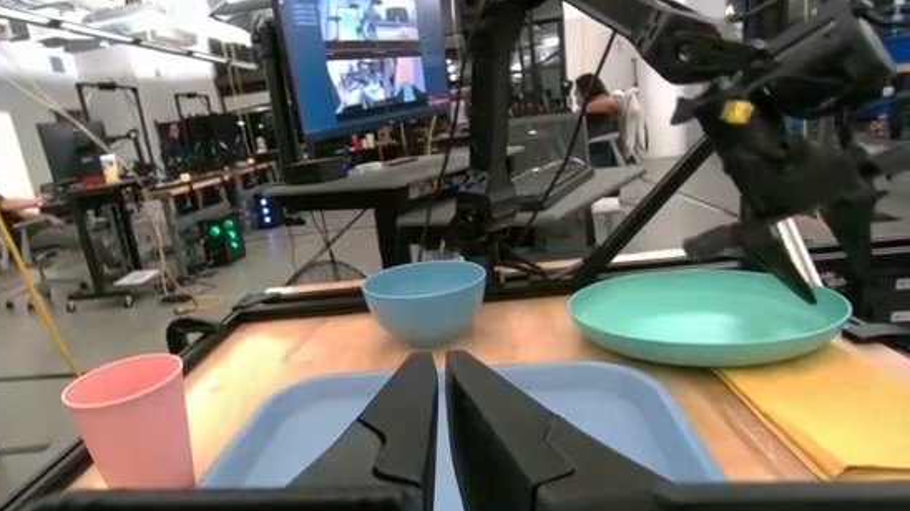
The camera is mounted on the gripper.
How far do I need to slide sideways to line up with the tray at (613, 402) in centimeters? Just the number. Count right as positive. +19.2
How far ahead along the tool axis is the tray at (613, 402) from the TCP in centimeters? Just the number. 31.0
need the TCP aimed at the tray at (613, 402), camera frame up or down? down
